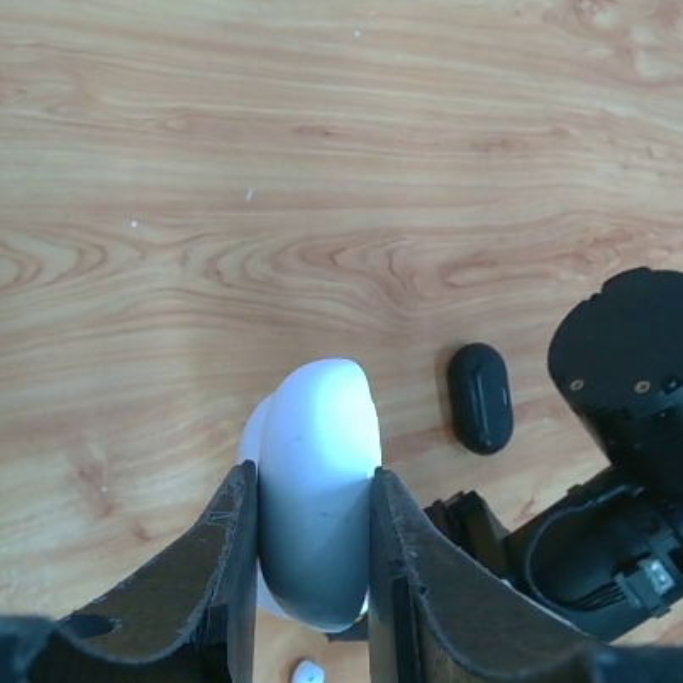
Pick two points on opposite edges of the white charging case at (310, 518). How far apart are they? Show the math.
True size ≈ 4.9 cm
Opposite edges: (310, 363), (310, 624)
Size in the image = 624 - 363 = 261 px
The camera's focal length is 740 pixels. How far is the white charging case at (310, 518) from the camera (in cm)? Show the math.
Distance = focal length × true size / size in the image = 740 × 4.9 / 261 = 13.9 cm
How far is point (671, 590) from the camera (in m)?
0.273
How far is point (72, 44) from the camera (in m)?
0.320
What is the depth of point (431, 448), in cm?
43.3
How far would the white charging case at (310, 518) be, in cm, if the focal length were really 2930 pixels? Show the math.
Distance = focal length × true size / size in the image = 2930 × 4.9 / 261 = 55.0 cm
